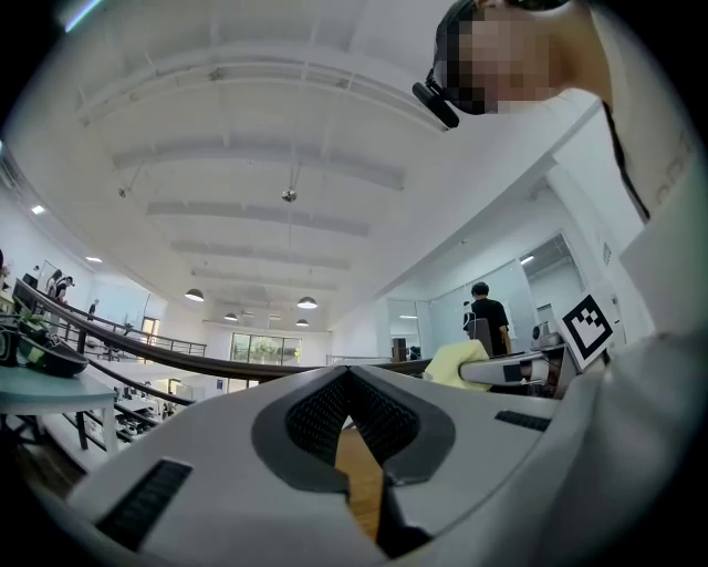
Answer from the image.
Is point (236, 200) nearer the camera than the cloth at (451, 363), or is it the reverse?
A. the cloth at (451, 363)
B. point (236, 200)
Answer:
A.
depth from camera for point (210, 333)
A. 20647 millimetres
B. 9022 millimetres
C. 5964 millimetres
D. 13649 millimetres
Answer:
C.
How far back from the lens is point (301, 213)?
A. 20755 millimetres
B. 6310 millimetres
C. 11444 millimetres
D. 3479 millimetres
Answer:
D.
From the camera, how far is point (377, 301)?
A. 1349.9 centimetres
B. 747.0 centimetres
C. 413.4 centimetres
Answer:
C.
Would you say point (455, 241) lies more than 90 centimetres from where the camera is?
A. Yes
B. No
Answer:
A.
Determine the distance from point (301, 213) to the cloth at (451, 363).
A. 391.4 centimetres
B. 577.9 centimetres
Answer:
A.
